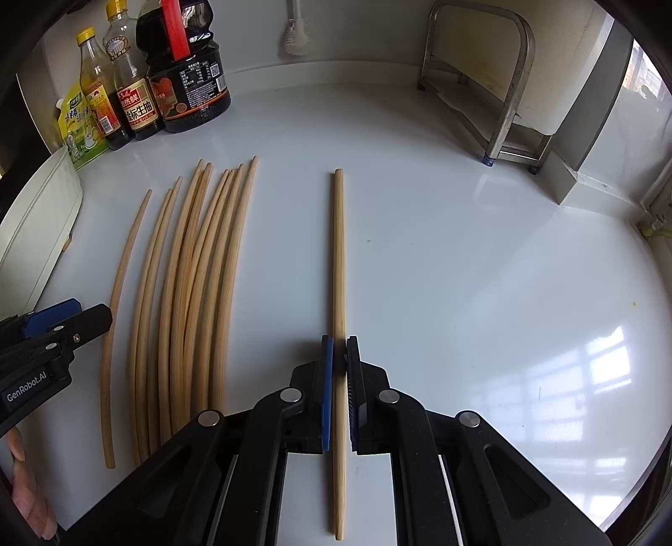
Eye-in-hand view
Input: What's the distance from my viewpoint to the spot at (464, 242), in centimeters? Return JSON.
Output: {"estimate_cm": 16.3}
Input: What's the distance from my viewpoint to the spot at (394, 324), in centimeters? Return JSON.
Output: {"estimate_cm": 13.6}
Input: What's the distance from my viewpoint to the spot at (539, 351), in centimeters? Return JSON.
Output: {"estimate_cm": 12.5}
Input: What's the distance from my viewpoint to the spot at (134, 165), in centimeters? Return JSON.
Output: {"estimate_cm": 22.6}
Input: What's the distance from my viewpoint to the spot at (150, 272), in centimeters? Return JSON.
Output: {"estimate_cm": 14.6}
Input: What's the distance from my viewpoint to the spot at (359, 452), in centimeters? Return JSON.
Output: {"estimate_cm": 6.7}
